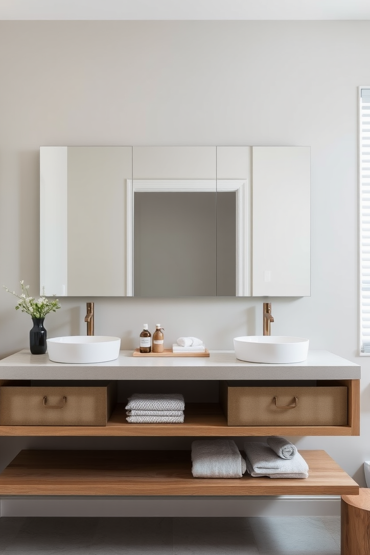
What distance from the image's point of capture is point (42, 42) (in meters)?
2.66

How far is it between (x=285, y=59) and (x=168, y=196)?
3.02 ft

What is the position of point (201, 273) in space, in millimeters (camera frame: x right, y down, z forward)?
(82, -20, 2635)

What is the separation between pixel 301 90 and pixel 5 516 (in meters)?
2.61

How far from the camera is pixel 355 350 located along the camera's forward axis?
2.71 meters

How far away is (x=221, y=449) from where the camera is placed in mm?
2340

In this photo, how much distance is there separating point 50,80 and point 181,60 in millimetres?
668

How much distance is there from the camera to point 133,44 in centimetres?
267

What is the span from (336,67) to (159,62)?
0.90 metres

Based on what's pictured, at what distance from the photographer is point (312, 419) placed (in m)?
2.23

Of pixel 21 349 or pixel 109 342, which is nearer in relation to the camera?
pixel 109 342

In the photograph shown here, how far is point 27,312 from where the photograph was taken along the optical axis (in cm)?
255

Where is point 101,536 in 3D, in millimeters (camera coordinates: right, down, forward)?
(-384, 1199, 2411)

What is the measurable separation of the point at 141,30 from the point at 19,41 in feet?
2.02

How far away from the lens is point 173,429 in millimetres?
2188

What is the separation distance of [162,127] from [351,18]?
1095 mm

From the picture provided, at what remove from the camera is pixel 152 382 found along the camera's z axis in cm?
262

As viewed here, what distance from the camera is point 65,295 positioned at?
2609mm

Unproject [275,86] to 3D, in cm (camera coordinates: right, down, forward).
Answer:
(46, -97, 270)

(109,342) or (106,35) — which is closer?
(109,342)

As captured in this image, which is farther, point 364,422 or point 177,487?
point 364,422
